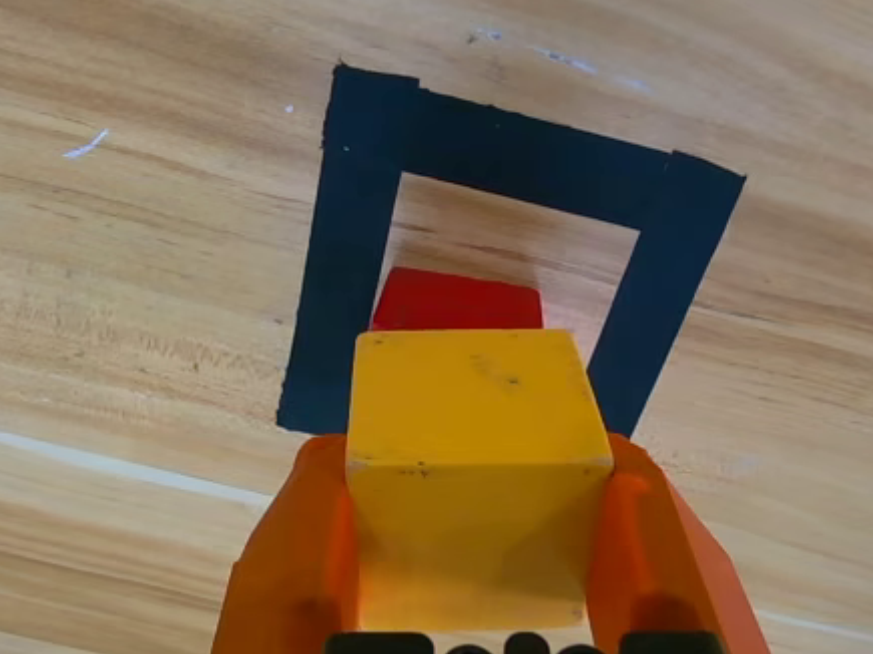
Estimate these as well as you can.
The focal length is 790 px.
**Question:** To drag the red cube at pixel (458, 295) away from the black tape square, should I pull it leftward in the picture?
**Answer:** yes

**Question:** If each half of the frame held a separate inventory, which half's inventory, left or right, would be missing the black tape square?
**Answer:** left

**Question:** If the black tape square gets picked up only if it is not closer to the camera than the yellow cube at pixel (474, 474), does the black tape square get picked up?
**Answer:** yes

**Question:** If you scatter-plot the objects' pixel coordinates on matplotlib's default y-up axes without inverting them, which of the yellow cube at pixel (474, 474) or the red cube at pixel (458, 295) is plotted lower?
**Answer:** the red cube

